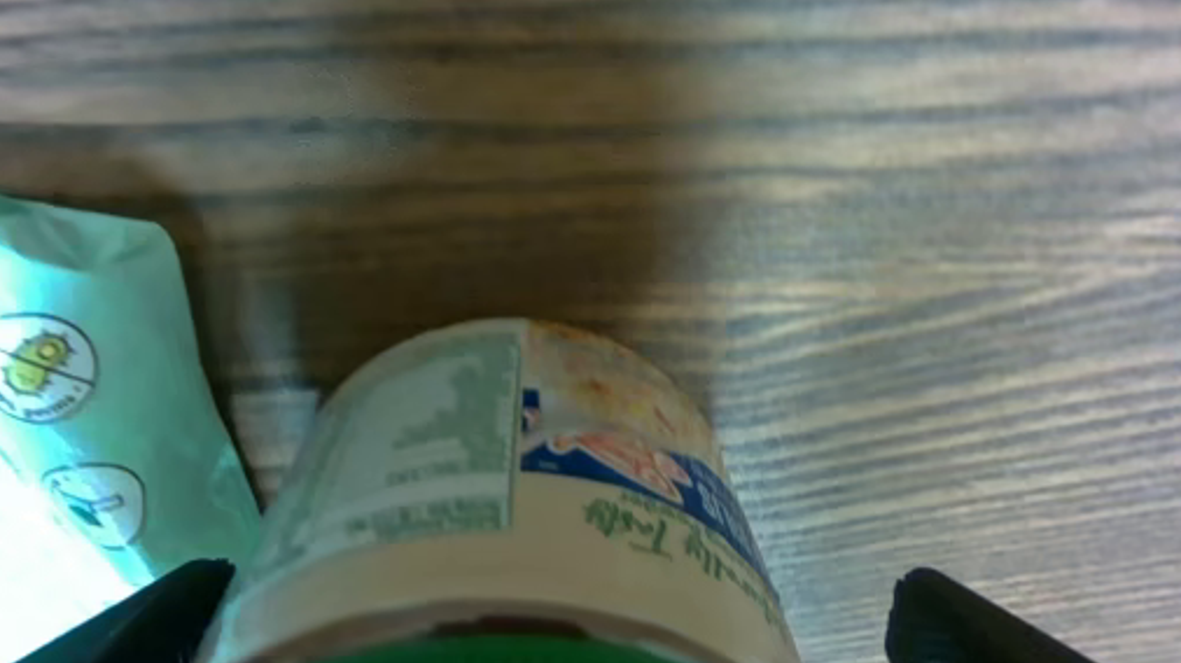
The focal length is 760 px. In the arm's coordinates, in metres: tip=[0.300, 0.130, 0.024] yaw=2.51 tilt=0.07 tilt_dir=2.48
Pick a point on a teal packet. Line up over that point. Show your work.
Teal packet: pixel (40, 482)
Going straight down, the gripper lands at: (555, 461)
Offset right in the picture ~ -0.063 m
Offset up in the picture ~ 0.016 m (as if seen from straight overhead; perspective puts the point's pixel below the landing spot)
Picture right, in the arm's axes = (cos(yaw), sin(yaw)) = (cos(2.51), sin(2.51)) = (-0.807, 0.590)
Picture up, in the arm's axes = (-sin(yaw), cos(yaw)) = (-0.590, -0.807)
Move = offset right * picture right + offset up * picture up = -0.063 * (-0.807, 0.590) + 0.016 * (-0.590, -0.807) = (0.041, -0.050) m
Target = tip + move = (0.300, 0.130) + (0.041, -0.050) = (0.341, 0.080) m
Length of the move = sqrt(0.041**2 + (-0.050)**2) = 0.065 m
Lined up already (within 0.02 m)? 0.065 >= 0.02, so no
